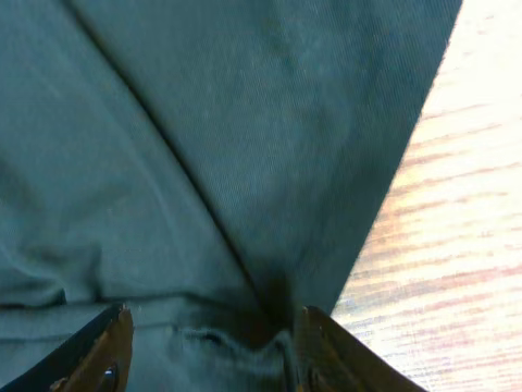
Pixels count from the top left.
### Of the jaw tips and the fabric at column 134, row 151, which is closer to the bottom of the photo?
The jaw tips are closer to the bottom edge than the fabric at column 134, row 151.

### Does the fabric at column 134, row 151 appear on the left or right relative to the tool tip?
For the fabric at column 134, row 151, it's left.

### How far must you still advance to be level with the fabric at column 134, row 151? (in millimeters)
93 millimeters from the fingertips.

